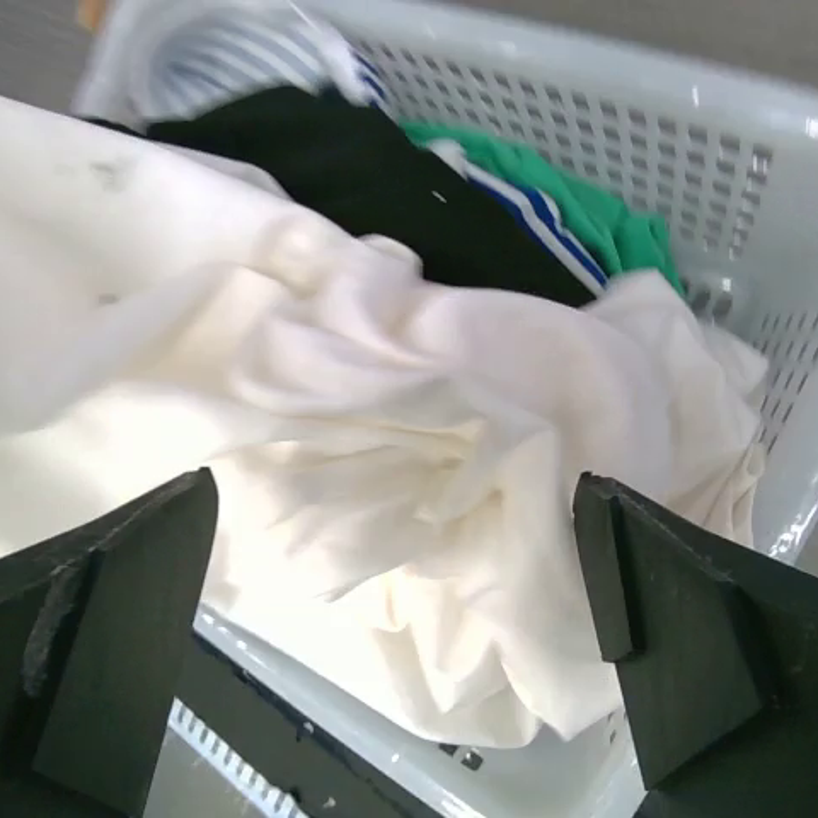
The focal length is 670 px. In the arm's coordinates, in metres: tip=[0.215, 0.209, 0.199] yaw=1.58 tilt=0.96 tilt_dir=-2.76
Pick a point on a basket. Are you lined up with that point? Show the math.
Basket: pixel (781, 188)
Where the gripper would land if lowered vertically: (440, 478)
Offset right in the image ≈ 0.081 m
Offset up in the image ≈ 0.091 m
Image right, in the arm's axes = (cos(yaw), sin(yaw)) = (cos(1.58), sin(1.58)) = (-0.009, 1.000)
Image up, in the arm's axes = (-sin(yaw), cos(yaw)) = (-1.000, -0.009)
Move = offset right · image right + offset up · image up = 0.081 · (-0.009, 1.000) + 0.091 · (-1.000, -0.009) = (-0.092, 0.080) m
New position = tip + move = (0.215, 0.209) + (-0.092, 0.080) = (0.123, 0.289) m
Distance to move = √((-0.092)² + 0.080²) = 0.122 m
Lined up (within 0.02 m)? 0.122 ≥ 0.02, so no
